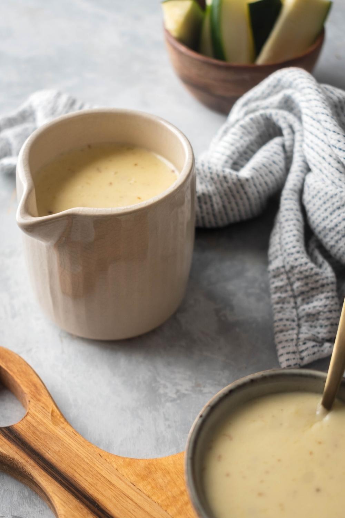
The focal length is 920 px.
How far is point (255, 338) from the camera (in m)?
0.510
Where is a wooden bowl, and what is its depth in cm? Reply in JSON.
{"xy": [227, 75], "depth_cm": 60.2}
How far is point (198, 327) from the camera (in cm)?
51.5
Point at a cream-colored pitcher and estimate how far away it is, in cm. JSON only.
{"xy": [109, 241], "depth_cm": 44.3}
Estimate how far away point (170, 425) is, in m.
0.470
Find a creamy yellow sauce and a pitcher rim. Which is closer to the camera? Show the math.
Creamy yellow sauce: at (102, 178), depth ≈ 49.1 cm
Pitcher rim: at (86, 210), depth ≈ 43.1 cm
Depths: 43.1 < 49.1
Closer to the camera: pitcher rim
